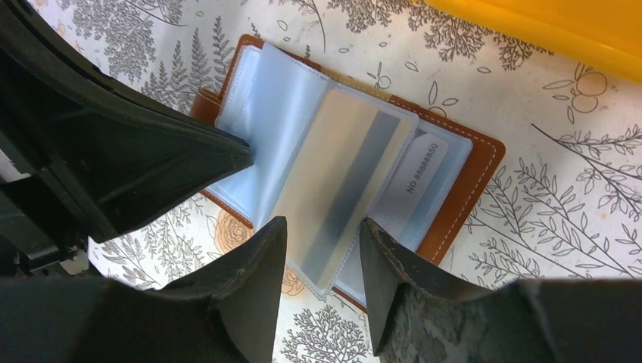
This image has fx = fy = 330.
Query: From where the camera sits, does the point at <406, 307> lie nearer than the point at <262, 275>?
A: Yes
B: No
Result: A
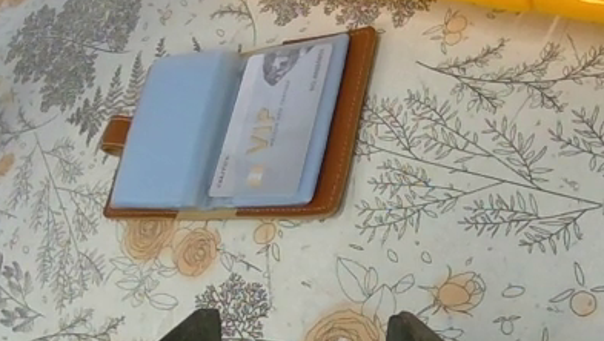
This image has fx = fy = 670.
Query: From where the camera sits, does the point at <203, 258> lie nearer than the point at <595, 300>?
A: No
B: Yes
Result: A
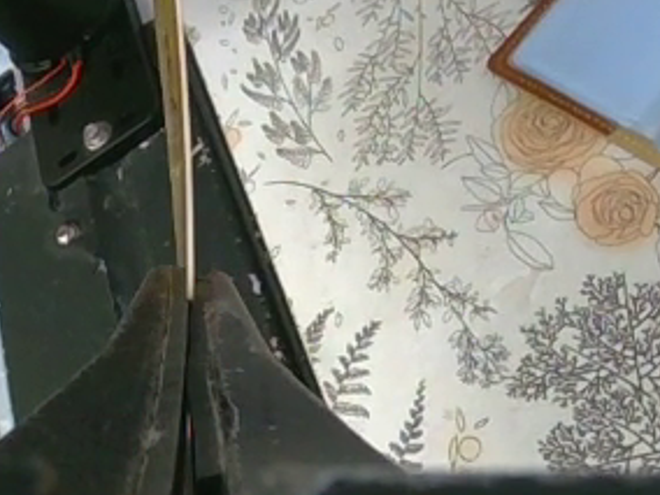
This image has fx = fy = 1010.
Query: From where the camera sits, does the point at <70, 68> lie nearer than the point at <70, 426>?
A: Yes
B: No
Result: B
